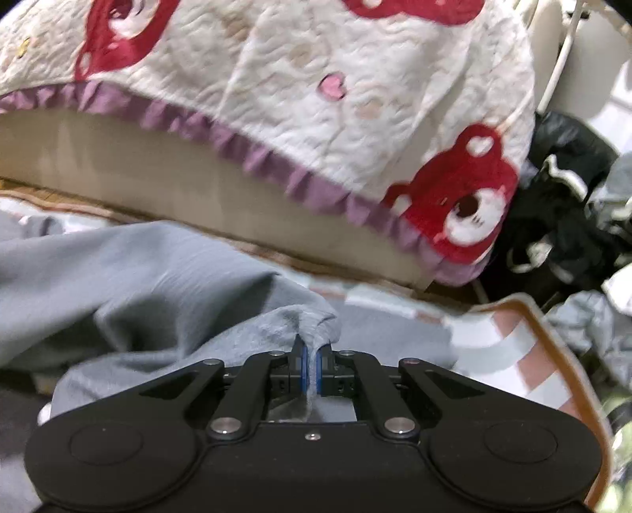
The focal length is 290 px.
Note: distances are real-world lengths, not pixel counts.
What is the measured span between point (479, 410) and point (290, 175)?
0.352m

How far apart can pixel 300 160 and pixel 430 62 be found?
0.740 feet

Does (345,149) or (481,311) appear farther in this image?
(481,311)

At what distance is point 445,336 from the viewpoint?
47.3 centimetres

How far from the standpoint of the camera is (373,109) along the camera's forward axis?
1.031 ft

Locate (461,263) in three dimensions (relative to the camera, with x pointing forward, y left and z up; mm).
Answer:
(438, -243, 19)

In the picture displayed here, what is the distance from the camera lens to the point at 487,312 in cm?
54.6

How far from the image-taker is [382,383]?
7.7cm

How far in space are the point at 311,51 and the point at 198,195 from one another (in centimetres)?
27.7

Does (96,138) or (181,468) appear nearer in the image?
(181,468)

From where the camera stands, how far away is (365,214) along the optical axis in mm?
401

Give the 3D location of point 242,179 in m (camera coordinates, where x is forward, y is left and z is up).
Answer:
(0.413, 0.107, 0.143)

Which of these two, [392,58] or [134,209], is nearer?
[392,58]

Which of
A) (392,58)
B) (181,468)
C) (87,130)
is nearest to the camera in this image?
(181,468)

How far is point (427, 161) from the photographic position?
0.382 meters

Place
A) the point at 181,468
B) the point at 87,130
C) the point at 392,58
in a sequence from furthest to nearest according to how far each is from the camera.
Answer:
the point at 87,130 → the point at 392,58 → the point at 181,468

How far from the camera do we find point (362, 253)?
502 mm

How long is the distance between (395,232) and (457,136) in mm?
182

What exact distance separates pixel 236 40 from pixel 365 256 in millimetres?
402

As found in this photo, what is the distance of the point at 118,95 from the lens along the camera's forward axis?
26.6 cm

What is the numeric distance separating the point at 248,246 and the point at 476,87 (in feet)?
1.449

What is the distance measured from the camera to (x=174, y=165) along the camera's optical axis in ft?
1.289

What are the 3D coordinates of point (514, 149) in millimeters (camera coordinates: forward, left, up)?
(342, -309, 193)
